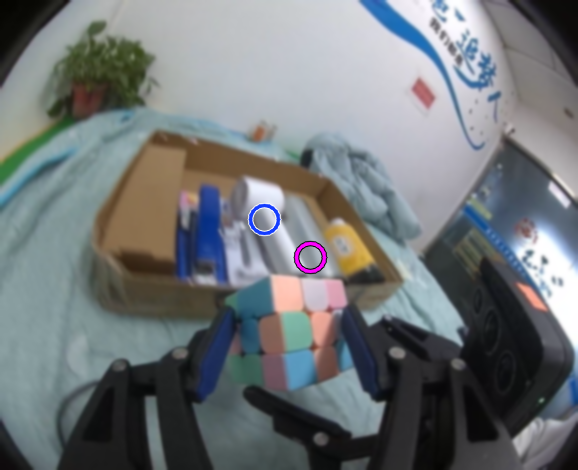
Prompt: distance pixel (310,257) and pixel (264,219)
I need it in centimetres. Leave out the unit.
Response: 7.5

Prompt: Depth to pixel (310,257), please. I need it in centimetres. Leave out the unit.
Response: 27.3

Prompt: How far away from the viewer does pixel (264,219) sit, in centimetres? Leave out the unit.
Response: 28.0

